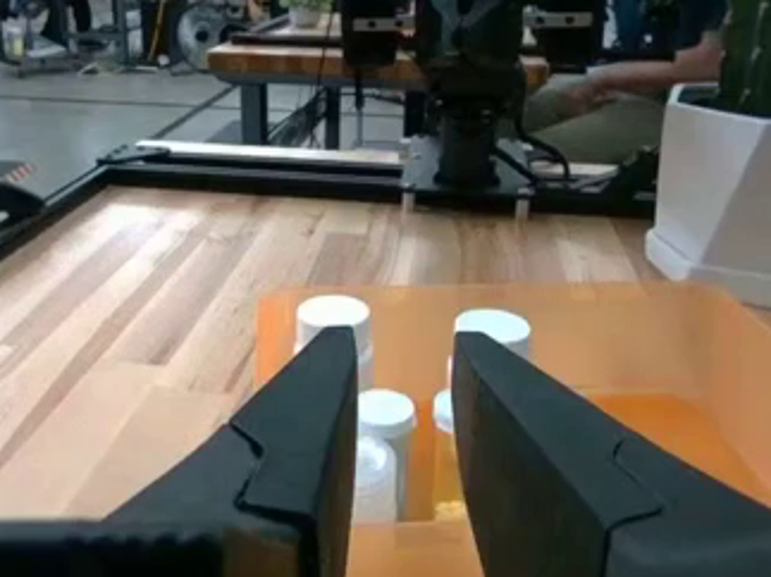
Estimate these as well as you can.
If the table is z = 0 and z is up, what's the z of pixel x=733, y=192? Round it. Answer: 9 cm.
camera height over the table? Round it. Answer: 25 cm.
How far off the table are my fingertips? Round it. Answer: 19 cm.
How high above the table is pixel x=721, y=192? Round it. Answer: 8 cm.
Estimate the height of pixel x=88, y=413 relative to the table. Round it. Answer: 0 cm.
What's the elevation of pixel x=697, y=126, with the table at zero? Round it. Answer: 12 cm.
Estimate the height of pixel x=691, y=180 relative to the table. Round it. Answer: 8 cm.
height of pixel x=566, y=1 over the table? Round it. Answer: 20 cm.
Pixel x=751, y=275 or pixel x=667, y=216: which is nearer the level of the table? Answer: Pixel x=751, y=275.
